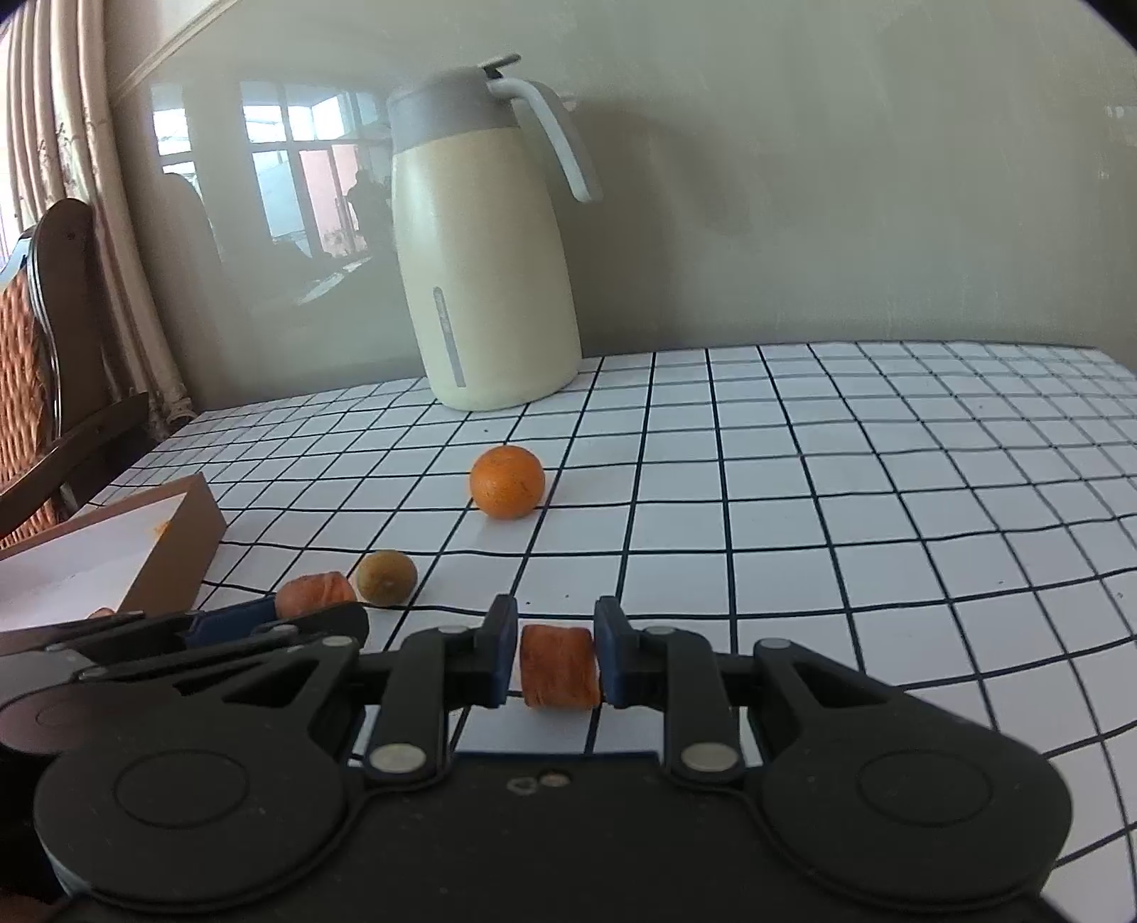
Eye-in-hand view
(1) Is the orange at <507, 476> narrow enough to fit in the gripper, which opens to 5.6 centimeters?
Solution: Yes.
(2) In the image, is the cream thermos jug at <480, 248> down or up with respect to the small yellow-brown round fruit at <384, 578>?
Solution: Up.
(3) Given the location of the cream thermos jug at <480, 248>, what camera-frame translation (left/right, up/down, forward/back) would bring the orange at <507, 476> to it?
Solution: Left: 3.0 centimeters, up: 16.2 centimeters, forward: 8.3 centimeters.
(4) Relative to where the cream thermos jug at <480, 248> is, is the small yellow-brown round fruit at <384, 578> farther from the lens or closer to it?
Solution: Closer.
